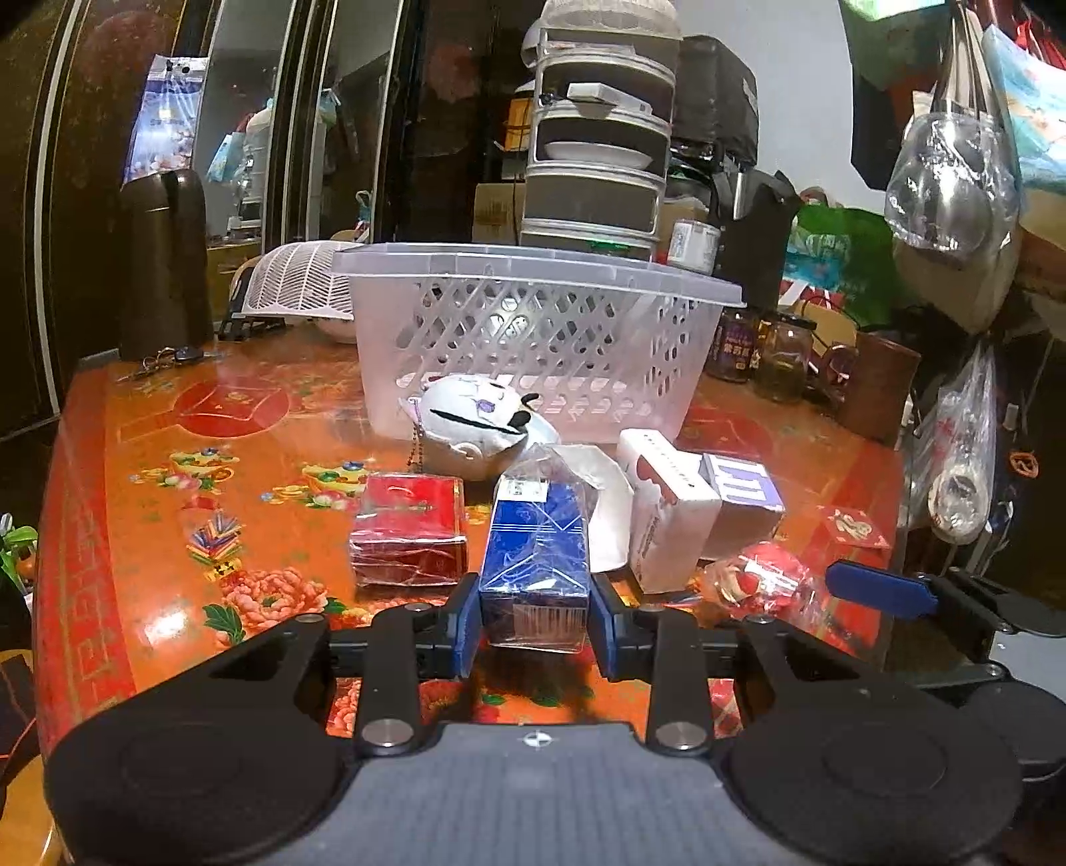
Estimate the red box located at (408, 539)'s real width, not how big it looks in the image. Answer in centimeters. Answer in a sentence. For the red box located at (408, 539), the width is 4.8 cm.
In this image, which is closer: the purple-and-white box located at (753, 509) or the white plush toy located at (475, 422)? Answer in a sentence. The nearer to the camera, of the purple-and-white box located at (753, 509) and the white plush toy located at (475, 422), is the purple-and-white box.
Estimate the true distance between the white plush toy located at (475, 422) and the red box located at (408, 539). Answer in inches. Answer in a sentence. A straight line from the white plush toy located at (475, 422) to the red box located at (408, 539) would be 3.4 in long.
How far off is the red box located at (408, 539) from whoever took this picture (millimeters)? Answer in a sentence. The z-distance from the camera to the red box located at (408, 539) is 200 mm.
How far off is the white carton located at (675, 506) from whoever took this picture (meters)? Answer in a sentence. The range from the camera to the white carton located at (675, 506) is 0.196 m.
